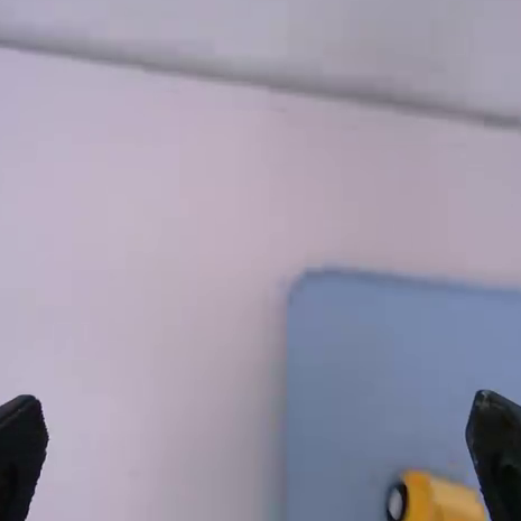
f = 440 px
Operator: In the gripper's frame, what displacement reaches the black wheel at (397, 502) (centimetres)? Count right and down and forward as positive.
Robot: (+10.0, +21.6, +13.0)
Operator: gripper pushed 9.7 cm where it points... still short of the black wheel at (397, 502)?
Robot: yes
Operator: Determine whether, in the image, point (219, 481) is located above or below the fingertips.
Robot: below
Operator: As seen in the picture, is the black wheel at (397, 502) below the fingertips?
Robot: yes
